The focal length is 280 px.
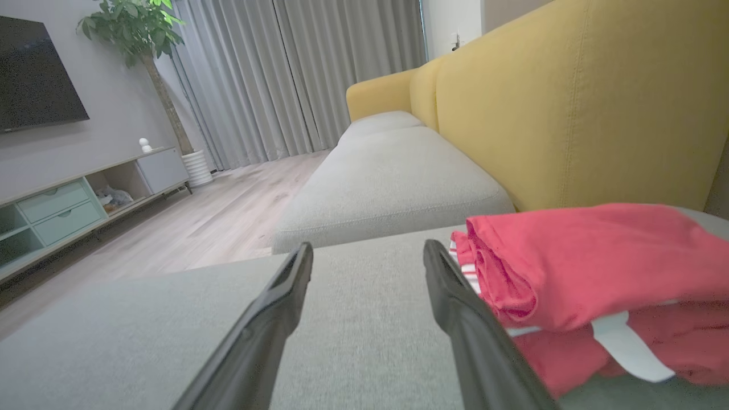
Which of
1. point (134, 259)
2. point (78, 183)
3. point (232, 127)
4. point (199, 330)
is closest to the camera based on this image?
point (199, 330)

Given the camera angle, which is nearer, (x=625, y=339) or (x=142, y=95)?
(x=625, y=339)

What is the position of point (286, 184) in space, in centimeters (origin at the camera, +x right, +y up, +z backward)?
(-66.3, 36.1, -237.8)

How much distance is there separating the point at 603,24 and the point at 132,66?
3776 mm

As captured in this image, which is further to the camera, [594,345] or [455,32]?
[455,32]

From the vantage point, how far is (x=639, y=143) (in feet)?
1.427

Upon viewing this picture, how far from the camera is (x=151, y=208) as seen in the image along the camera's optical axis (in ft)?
8.755

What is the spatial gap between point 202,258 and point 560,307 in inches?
60.69

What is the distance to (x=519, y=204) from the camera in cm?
63.0

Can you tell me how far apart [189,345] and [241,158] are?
3.936 meters

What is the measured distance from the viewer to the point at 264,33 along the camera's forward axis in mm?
3151

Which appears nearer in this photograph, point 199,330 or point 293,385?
point 293,385

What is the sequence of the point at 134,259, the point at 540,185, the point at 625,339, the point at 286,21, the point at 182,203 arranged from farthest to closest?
the point at 286,21 > the point at 182,203 > the point at 134,259 > the point at 540,185 > the point at 625,339

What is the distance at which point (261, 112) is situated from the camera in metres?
3.519

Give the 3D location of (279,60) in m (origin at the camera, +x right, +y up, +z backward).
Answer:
(-0.999, 1.969, -3.263)

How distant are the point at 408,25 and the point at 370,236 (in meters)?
3.392

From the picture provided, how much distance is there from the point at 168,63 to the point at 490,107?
407.9 cm

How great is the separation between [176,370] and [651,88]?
712 millimetres

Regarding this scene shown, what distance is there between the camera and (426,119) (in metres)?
1.678

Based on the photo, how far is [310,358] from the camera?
234 mm

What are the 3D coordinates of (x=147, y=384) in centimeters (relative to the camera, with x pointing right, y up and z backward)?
(-19.7, -14.3, -24.5)

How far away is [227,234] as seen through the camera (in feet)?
5.343

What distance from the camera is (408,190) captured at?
636 mm
